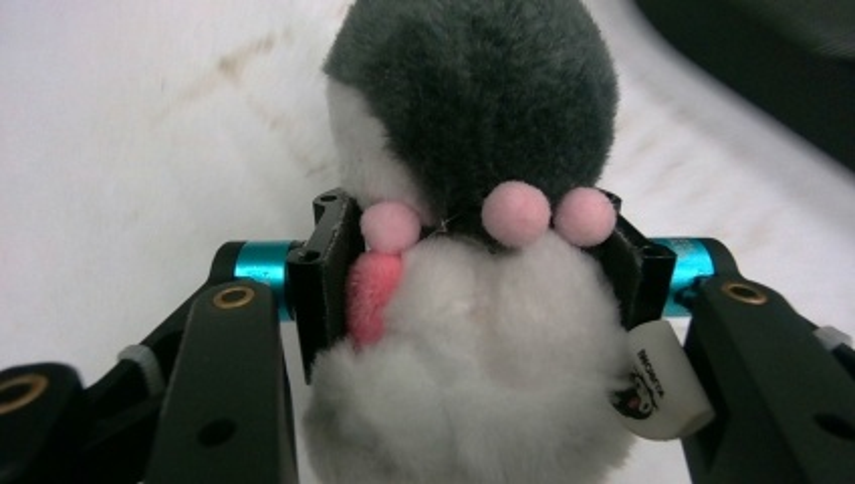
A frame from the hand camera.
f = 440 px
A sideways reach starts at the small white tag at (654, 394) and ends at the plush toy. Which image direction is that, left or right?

left

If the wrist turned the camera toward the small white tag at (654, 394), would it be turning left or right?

right

